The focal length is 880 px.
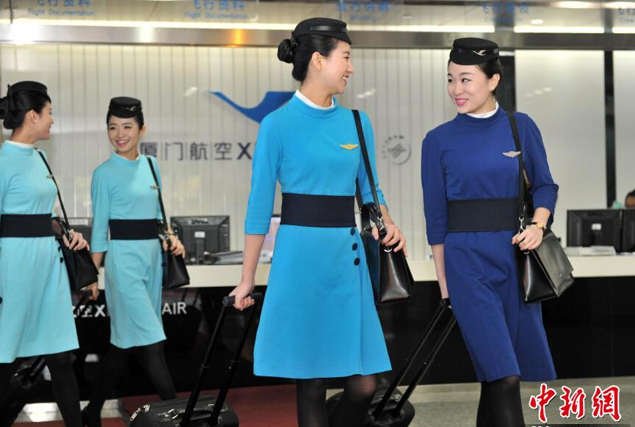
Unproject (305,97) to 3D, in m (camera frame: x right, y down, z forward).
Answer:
(-0.04, -0.36, 2.69)

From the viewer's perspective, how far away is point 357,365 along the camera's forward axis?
105 inches

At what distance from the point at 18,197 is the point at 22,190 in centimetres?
3

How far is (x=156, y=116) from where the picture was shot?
886 centimetres

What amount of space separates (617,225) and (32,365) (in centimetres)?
423

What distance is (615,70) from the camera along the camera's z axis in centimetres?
1085

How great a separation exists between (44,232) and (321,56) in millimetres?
1680

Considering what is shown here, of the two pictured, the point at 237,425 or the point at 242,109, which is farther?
the point at 242,109

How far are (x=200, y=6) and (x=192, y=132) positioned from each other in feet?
5.30

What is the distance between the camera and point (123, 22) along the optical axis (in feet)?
25.1

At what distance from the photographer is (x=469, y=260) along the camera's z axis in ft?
9.46

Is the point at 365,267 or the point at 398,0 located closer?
the point at 365,267

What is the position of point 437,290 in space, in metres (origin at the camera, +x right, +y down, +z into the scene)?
(0.79, 0.51, 5.77)

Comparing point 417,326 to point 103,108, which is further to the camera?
point 103,108

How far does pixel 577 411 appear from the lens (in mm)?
4697

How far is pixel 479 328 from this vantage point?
2.83 m

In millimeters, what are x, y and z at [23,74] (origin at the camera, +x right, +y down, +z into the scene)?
(-2891, -1370, 8641)

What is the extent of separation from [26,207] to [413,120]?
6187 mm

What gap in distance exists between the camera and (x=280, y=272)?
8.71 feet

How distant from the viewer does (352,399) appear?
273cm

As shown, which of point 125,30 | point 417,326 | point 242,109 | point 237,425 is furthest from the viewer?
point 242,109

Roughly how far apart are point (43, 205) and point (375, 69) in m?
5.98

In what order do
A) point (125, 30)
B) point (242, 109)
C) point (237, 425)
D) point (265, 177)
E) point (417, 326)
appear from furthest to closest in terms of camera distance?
point (242, 109) → point (125, 30) → point (417, 326) → point (237, 425) → point (265, 177)
